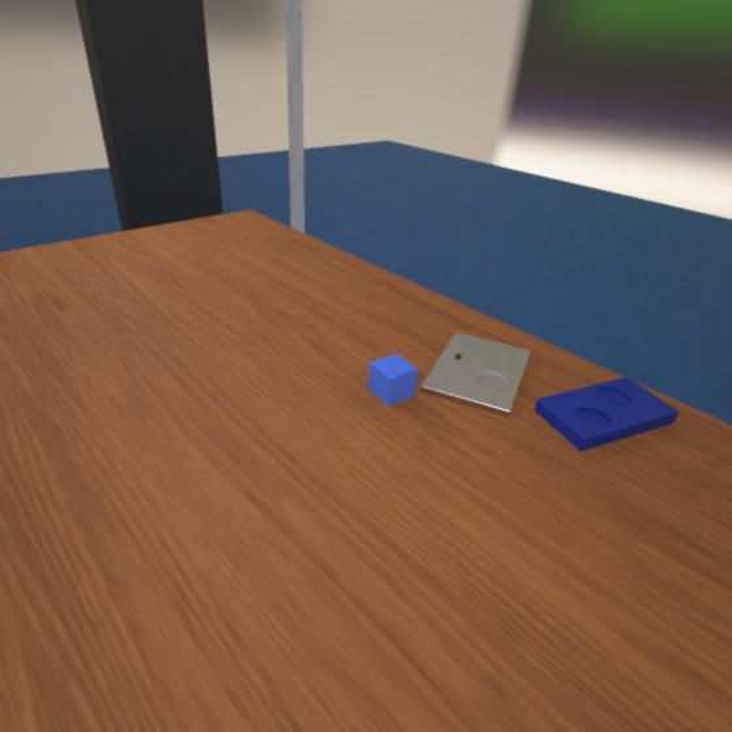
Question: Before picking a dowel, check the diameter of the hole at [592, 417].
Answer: 36 mm.

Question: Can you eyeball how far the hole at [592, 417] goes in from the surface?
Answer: 4 mm.

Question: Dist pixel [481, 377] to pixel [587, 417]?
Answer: 125 mm.

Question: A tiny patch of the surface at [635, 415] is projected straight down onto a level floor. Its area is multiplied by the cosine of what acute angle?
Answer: 0 deg.

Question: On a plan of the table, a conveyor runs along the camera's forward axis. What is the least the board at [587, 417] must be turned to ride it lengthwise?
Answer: 65 deg.

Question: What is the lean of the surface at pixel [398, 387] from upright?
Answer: 0 deg.

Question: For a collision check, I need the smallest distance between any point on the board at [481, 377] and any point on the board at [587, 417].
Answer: 23 mm.

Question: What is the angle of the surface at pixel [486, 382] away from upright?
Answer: 83 deg.

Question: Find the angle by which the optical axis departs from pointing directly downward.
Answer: 58 deg.

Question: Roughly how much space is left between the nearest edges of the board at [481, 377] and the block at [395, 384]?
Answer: 11 mm.

